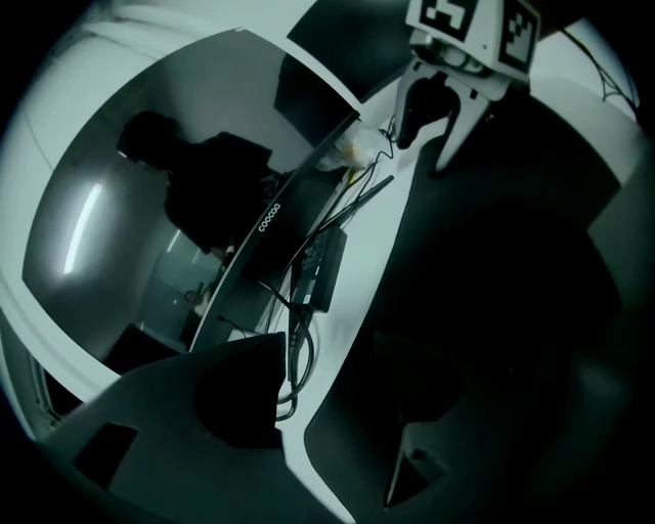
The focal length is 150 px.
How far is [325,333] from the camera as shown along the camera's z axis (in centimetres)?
16.7

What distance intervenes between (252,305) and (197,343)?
0.415ft

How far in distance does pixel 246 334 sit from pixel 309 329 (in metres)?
0.167

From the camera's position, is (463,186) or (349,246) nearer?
(463,186)

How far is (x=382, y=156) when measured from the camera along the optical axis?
12.23 inches

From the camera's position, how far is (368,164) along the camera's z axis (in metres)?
0.315

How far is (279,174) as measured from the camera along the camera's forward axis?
0.191m

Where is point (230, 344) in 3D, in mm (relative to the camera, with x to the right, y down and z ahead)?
(-41, 34, 52)

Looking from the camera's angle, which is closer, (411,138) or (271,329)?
(411,138)

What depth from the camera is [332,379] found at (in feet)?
0.417

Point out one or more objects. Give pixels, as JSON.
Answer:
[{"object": "mat", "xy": [490, 306]}]

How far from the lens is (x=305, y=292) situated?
18.8 cm

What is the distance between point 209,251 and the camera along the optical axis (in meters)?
0.154

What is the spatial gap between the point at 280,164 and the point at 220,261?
152 mm

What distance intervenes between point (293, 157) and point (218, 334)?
31.8cm

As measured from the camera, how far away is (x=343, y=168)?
35.8 cm

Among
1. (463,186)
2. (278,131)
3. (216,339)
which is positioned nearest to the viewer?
(463,186)

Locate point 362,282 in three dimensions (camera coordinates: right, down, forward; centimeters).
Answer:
(3.6, 2.5, 16.9)
